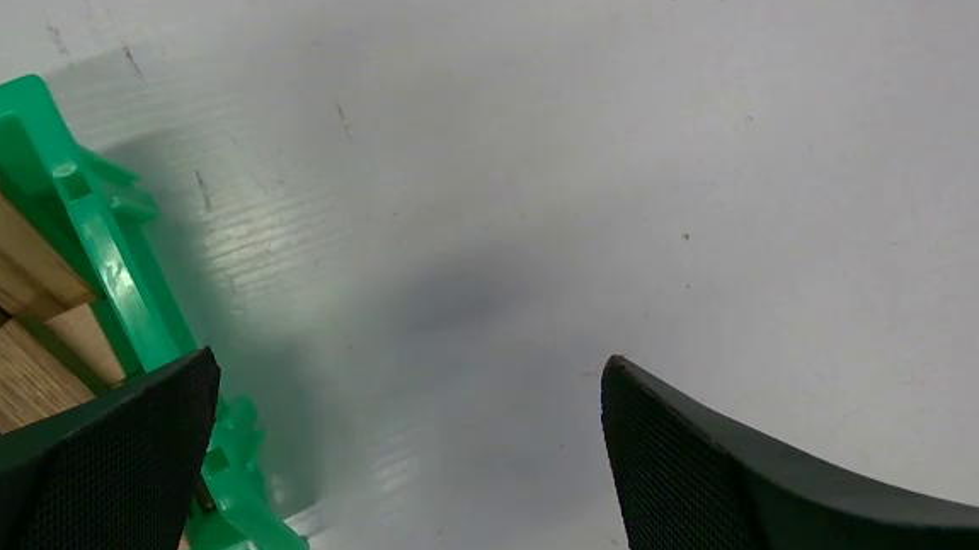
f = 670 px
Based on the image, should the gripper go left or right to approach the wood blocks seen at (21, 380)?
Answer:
left
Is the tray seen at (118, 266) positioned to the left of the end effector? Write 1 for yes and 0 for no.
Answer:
1
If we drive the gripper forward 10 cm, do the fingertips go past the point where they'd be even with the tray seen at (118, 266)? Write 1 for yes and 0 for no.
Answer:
1
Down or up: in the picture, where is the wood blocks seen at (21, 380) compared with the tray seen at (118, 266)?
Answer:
down
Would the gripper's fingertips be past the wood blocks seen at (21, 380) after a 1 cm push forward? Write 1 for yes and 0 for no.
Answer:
0
